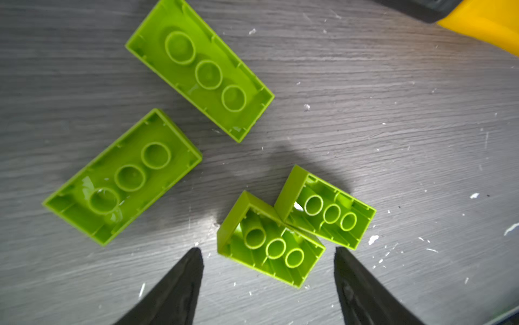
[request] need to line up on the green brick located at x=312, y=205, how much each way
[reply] You'd go 31 millimetres right and 7 millimetres up.
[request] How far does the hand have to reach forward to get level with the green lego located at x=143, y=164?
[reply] About 21 millimetres, forward only.
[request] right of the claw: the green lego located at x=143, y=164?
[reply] No.
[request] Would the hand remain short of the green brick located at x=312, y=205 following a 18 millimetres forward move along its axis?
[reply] Yes.
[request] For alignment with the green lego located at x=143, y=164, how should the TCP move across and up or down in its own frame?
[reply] Move the gripper 62 millimetres left and 42 millimetres up.
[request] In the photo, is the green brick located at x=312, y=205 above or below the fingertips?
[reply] The green brick located at x=312, y=205 appears above the fingertips in the photo.
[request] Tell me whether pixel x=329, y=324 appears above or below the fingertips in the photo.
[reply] In the photo, pixel x=329, y=324 is below the fingertips.
